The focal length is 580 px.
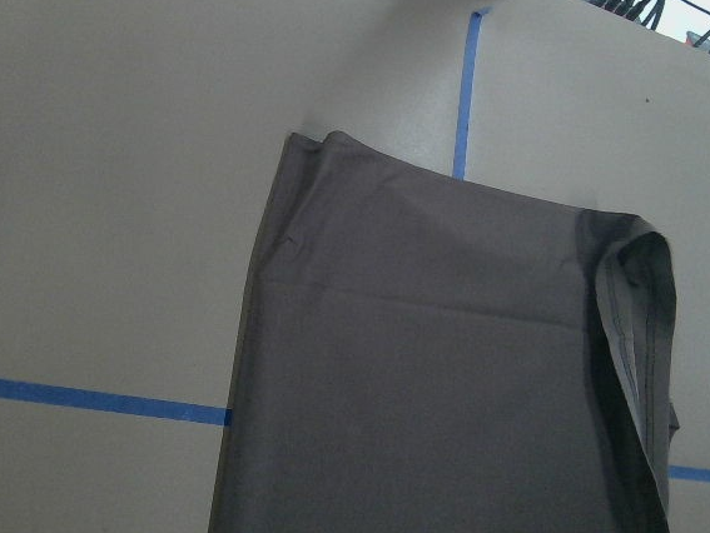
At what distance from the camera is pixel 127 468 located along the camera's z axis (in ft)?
1.087

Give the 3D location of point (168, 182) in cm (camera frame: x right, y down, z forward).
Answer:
(-11.9, -5.4, 37.1)

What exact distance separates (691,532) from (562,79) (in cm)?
38.3

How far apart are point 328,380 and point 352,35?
257 millimetres

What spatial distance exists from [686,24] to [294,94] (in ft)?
1.703

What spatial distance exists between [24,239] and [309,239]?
0.560ft

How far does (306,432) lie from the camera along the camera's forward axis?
1.204 ft

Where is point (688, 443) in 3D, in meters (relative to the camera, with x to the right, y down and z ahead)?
(0.271, 0.144, 0.474)

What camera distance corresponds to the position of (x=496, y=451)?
16.16 inches

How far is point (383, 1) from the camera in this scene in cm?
45.3

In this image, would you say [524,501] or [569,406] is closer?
[524,501]

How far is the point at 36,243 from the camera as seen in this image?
33.8 centimetres

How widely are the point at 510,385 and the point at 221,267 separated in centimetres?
22.3

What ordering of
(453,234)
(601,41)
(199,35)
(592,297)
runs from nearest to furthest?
(199,35)
(453,234)
(592,297)
(601,41)

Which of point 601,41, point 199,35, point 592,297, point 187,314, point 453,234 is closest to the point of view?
point 187,314

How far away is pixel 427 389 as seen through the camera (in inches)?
15.82

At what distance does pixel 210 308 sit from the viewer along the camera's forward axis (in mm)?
364

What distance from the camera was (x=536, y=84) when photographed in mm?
492

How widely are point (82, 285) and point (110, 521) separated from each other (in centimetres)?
13.3

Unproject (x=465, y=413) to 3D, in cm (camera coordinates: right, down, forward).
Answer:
(7.7, 10.3, 40.8)

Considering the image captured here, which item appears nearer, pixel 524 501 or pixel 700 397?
pixel 524 501

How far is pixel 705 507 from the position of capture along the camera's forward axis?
467 millimetres

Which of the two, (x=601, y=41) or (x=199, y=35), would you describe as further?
(x=601, y=41)
